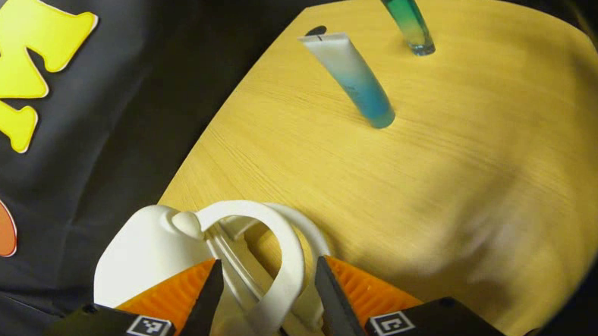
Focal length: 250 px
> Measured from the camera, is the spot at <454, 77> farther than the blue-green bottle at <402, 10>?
yep
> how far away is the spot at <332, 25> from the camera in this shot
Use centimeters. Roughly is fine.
roughly 43 cm
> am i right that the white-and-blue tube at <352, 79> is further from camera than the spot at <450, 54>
nope
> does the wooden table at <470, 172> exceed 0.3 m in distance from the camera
nope
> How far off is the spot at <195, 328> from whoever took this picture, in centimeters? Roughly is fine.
roughly 7 cm
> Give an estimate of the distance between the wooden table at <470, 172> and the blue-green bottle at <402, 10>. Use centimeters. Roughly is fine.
roughly 21 cm
